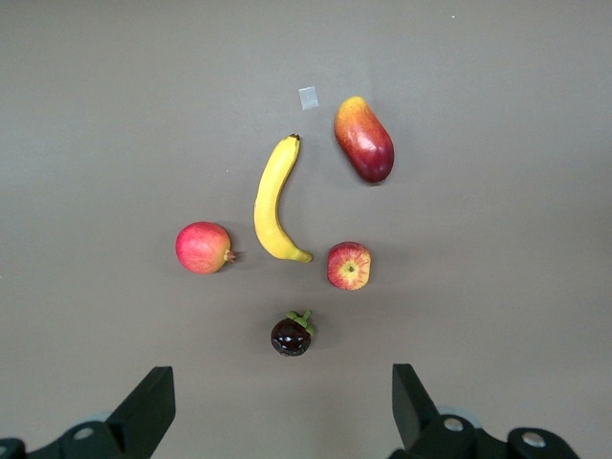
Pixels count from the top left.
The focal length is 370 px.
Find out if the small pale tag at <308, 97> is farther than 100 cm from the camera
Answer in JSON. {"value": false}
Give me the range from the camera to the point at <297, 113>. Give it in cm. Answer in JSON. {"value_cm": 54.1}
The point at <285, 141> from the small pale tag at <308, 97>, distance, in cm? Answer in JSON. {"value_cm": 7.5}
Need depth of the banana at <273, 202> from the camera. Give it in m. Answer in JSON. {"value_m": 0.531}
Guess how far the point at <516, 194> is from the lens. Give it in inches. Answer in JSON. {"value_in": 21.5}
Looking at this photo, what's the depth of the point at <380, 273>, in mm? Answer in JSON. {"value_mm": 577}
